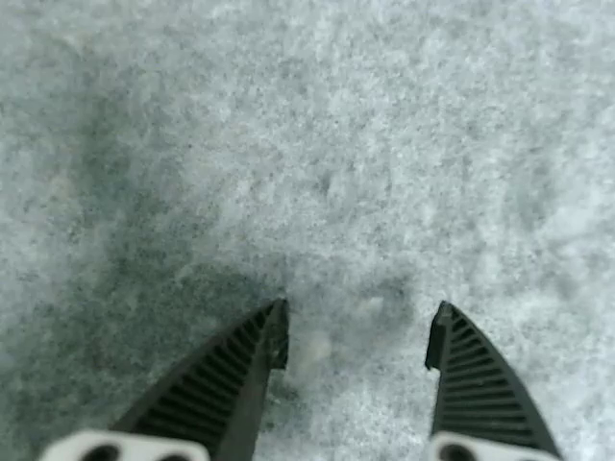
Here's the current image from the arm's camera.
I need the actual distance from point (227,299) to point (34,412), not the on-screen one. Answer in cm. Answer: 7.0 centimeters
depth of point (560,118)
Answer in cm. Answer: 14.4 centimeters
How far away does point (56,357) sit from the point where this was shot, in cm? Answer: 13.9 centimeters
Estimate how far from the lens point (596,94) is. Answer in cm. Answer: 14.5 centimeters
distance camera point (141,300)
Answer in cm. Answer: 14.1 centimeters
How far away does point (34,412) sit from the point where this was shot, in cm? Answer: 13.6 centimeters
